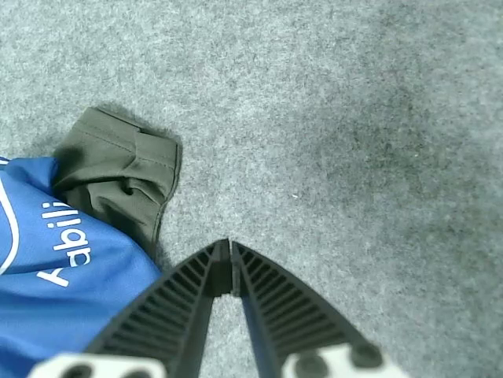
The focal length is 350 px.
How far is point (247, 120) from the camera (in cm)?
22.9
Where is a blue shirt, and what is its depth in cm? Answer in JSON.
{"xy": [55, 299], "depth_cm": 20.1}
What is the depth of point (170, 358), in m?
0.077
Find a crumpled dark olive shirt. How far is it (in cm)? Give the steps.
Position in the image: (118, 168)
Endpoints: (67, 136), (167, 202)
Size in the image = sqrt((167 - 67)^2 + (202 - 136)^2) = 120 px
Actual size ≈ 8.3 cm
Depth = focal length * actual size / size in the image = 350 * 8.3 / 120 = 24.2 cm
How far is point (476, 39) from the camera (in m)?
0.206
